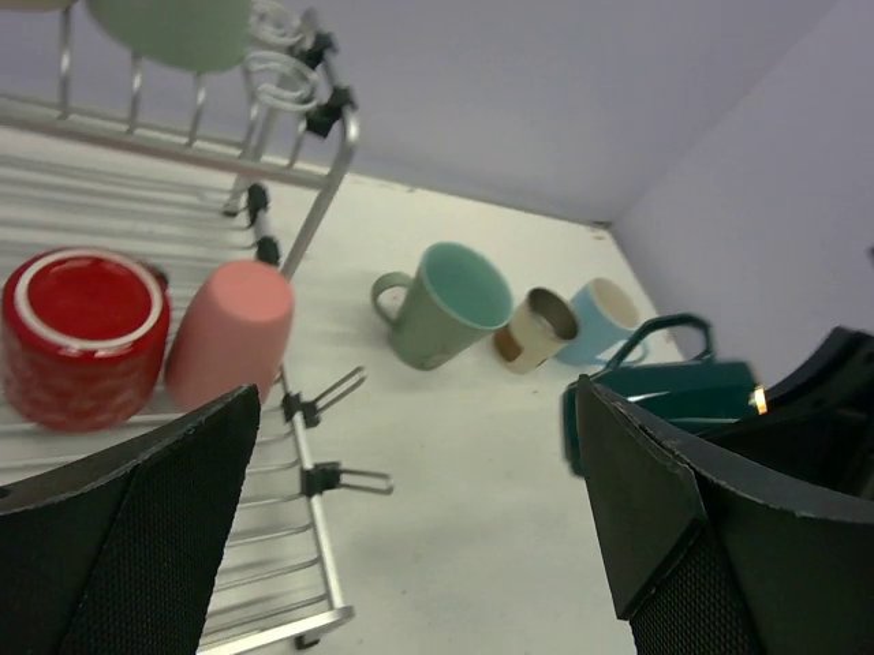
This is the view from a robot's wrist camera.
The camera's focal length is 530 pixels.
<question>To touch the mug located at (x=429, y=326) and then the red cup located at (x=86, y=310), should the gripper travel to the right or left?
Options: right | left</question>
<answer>left</answer>
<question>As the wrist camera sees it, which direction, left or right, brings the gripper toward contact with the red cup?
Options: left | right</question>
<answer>left</answer>
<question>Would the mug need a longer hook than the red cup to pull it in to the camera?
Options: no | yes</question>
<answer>yes</answer>
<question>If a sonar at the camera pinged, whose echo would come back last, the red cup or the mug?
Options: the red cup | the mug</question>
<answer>the mug</answer>
